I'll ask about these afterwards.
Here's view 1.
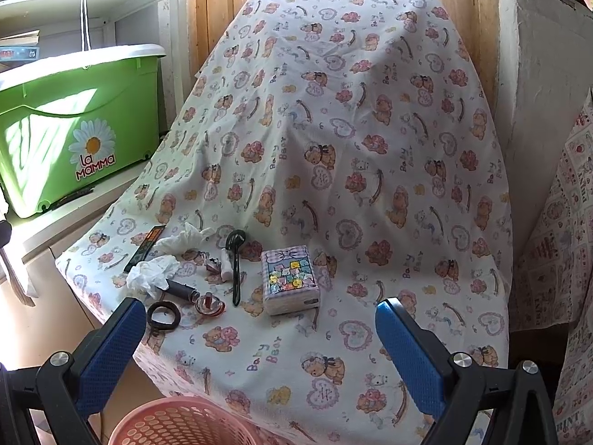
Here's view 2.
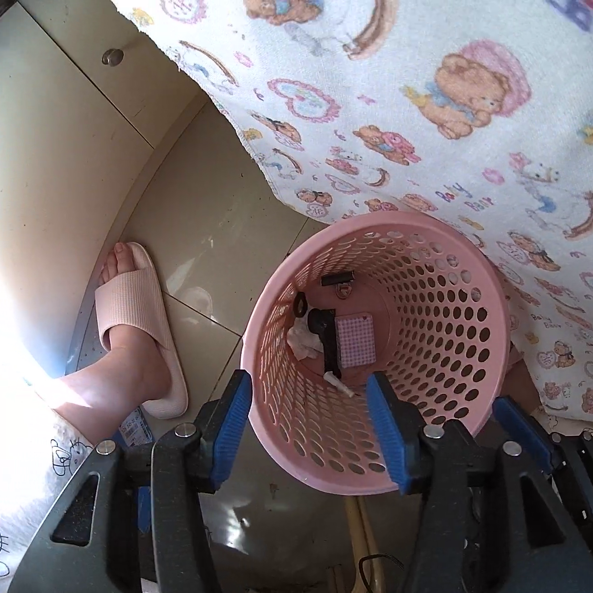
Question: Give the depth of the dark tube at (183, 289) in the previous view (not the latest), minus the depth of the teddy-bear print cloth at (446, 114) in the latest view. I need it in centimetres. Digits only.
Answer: 21.6

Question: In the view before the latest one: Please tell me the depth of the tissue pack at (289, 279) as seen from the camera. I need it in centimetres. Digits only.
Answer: 26.5

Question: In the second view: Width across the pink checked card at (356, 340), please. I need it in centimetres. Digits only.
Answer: 5.5

